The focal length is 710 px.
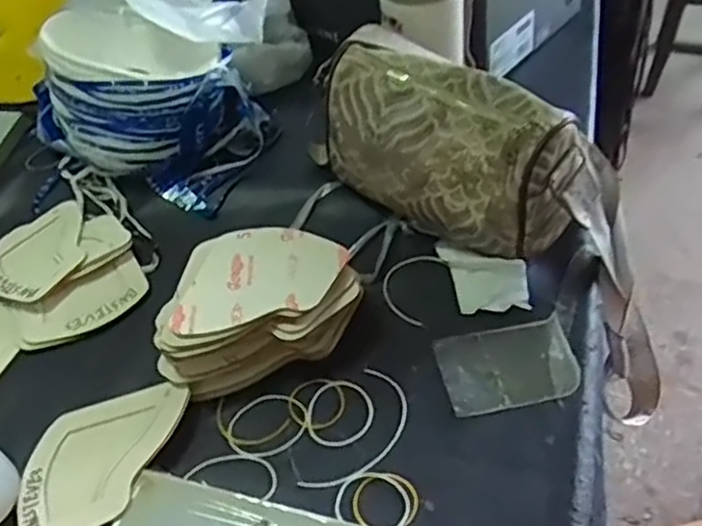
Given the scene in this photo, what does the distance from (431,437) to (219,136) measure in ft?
1.40

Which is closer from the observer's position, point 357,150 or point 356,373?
point 356,373

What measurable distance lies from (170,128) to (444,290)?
0.32 m

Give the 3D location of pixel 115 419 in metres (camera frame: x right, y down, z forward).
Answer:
(-0.183, 0.122, 0.553)

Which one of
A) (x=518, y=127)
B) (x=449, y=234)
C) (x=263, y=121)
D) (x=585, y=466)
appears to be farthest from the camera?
(x=263, y=121)

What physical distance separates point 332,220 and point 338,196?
3.0 cm

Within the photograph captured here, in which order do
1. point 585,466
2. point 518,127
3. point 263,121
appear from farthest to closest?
point 263,121, point 518,127, point 585,466

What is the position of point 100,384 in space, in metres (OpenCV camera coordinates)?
(-0.208, 0.101, 0.592)

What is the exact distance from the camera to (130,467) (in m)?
0.51

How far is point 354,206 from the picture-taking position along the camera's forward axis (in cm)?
70.6

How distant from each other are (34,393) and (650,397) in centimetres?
67.3

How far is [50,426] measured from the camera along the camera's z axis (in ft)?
1.83

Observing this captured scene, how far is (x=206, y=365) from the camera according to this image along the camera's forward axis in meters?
0.55

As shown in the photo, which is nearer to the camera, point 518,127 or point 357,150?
point 518,127

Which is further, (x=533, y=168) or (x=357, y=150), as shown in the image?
(x=357, y=150)

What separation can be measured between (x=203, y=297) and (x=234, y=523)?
17.6 centimetres

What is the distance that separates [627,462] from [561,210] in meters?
0.87

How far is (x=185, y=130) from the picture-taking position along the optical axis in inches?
28.43

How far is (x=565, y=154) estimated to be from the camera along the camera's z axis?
558 mm

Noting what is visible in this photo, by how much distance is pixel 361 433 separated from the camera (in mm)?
534

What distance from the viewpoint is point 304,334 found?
0.56 meters

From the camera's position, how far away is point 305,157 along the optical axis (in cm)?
74.1

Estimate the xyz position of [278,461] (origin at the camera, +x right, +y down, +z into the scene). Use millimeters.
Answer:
(-54, 147, 524)
